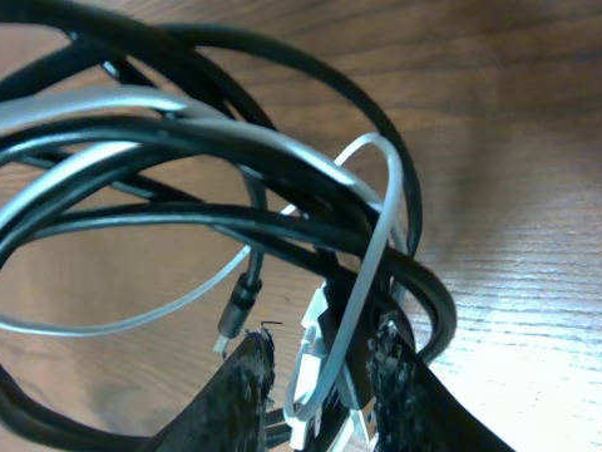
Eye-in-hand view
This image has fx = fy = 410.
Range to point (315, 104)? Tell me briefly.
The camera is separated from point (315, 104) by 0.224 m.
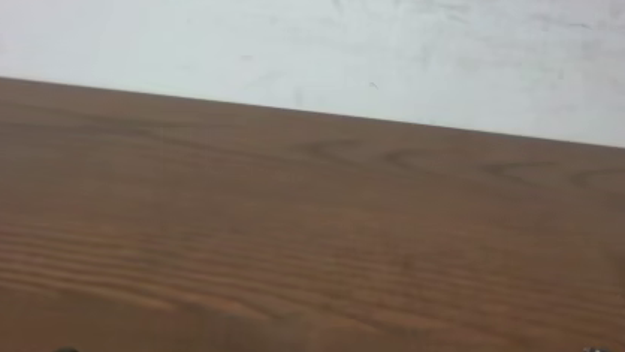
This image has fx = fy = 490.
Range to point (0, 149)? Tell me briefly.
The camera is separated from point (0, 149) by 0.479 m.
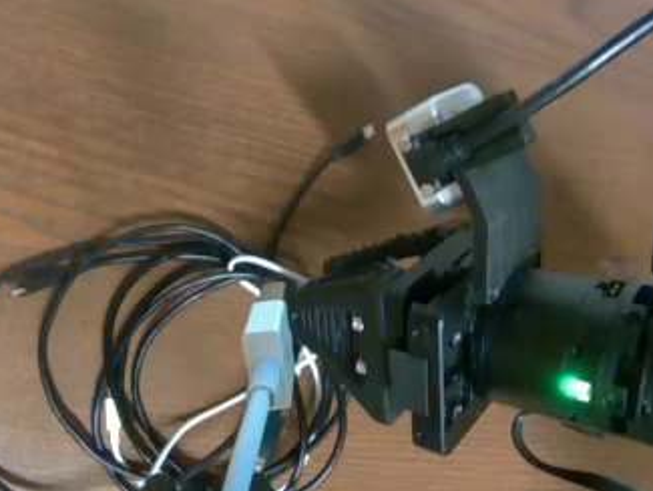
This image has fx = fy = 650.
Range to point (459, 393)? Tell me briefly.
The camera is separated from point (459, 393) by 0.265 m.
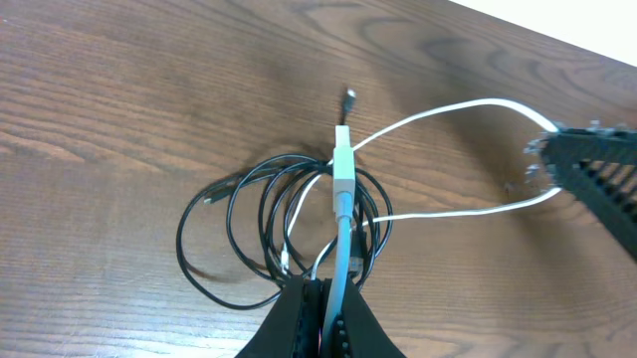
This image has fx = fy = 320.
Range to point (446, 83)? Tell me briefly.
The camera is separated from point (446, 83) by 0.499 m.
